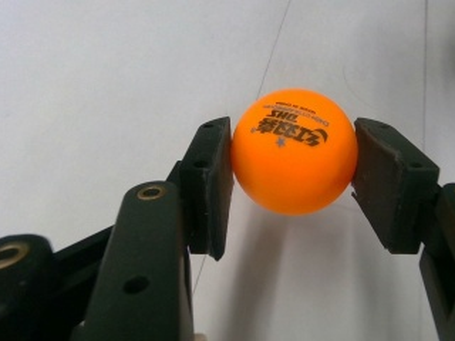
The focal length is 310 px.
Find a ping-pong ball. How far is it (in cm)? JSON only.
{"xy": [295, 139], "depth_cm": 7.5}
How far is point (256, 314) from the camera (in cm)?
12.2
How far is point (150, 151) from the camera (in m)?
0.152
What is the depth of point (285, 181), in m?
0.077
